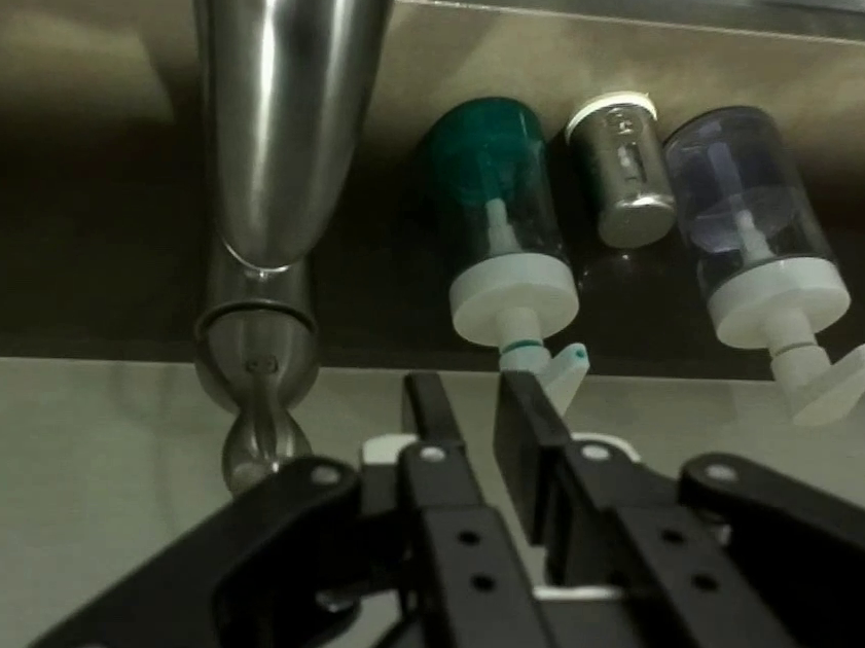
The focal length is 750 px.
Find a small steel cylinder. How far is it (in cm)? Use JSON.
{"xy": [624, 176], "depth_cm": 36.7}
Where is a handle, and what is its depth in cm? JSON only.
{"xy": [263, 411], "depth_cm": 26.8}
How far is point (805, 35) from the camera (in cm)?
36.6
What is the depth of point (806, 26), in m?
0.370
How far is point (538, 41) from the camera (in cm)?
35.8
